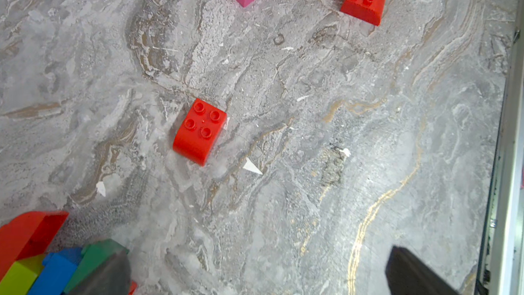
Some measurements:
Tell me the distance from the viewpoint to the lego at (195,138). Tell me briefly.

Estimated at 0.230 m.

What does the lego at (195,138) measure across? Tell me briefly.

Close to 0.031 m.

